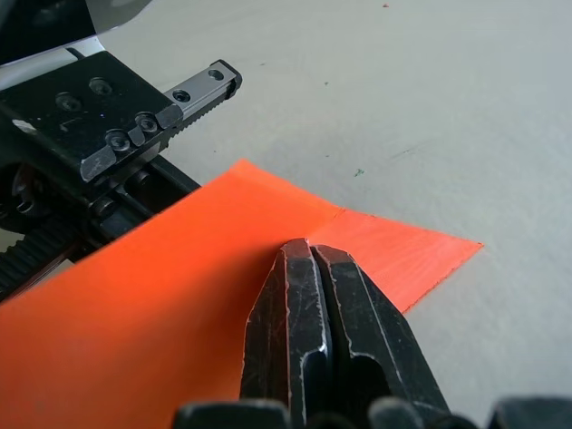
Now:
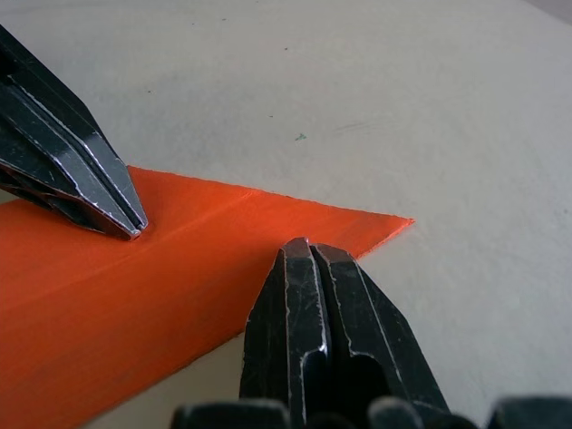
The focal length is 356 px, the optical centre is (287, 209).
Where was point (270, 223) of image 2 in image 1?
hidden
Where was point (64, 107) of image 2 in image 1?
moved
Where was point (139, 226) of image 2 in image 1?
hidden
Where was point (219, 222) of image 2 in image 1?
hidden
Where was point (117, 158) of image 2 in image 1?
moved
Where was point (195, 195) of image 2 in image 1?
hidden
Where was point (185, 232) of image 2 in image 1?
hidden
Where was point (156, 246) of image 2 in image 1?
hidden
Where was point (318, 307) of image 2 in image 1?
on the gripper
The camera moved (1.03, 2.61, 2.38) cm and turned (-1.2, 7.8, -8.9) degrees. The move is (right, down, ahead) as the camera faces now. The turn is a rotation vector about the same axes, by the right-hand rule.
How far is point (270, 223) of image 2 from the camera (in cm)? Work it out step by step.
Match in image 1: hidden, so can't triangulate
Depth by eye ≈ 11.4 cm
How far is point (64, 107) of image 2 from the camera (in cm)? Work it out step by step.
Match in image 1: it moved, so can't triangulate
Depth by eye ≈ 10.8 cm
